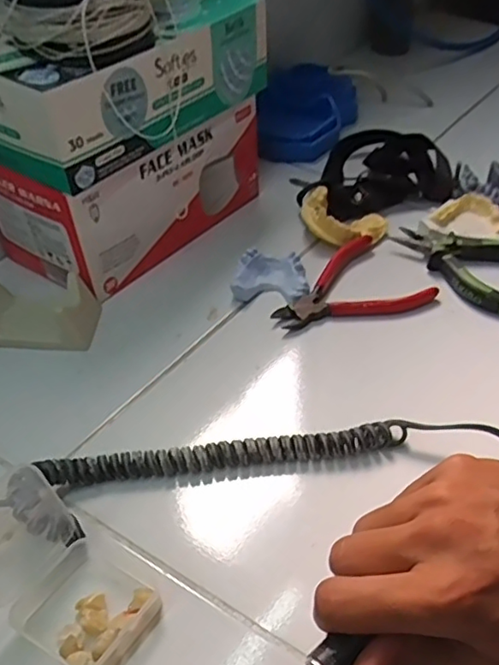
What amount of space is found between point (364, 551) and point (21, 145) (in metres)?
0.316

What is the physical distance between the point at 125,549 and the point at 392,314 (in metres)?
0.252

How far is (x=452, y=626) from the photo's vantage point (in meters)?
0.211

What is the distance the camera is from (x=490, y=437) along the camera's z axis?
33.2cm

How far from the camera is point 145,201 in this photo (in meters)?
0.465

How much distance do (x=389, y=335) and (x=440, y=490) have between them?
203mm

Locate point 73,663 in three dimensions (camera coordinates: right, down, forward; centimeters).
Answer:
(-8.2, 15.4, 25.9)

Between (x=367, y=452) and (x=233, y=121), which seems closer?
(x=367, y=452)

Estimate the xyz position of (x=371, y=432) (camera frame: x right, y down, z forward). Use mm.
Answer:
(74, 61, 347)

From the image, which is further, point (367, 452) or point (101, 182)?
point (101, 182)

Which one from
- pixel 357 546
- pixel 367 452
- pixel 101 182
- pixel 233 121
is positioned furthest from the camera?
pixel 233 121

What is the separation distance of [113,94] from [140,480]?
23.2 centimetres

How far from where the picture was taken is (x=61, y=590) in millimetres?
295

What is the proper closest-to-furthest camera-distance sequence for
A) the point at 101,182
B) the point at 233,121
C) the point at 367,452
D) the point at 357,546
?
the point at 357,546
the point at 367,452
the point at 101,182
the point at 233,121

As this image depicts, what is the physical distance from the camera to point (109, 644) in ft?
0.861

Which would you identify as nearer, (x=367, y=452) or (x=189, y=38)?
(x=367, y=452)

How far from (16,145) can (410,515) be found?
322 millimetres

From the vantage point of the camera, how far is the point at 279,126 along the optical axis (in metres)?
0.628

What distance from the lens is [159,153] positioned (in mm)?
458

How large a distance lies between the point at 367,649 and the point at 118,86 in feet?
1.150

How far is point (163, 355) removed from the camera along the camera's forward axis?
53.2 centimetres

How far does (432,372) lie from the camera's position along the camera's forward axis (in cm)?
44.5

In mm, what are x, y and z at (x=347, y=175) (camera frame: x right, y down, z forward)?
(92, -134, 574)
